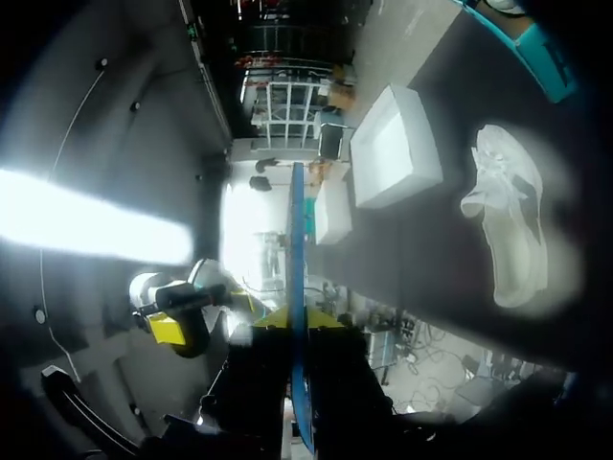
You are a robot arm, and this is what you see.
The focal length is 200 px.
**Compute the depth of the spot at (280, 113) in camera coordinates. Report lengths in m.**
3.74

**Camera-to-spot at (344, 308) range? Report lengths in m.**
3.22

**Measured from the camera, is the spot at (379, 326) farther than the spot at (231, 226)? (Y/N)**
N

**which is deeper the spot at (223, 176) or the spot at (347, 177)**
spot at (223, 176)

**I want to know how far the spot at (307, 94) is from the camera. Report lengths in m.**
3.03

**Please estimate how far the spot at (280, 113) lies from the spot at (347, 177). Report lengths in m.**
3.46

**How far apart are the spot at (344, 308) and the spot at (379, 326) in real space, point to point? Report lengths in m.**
1.49

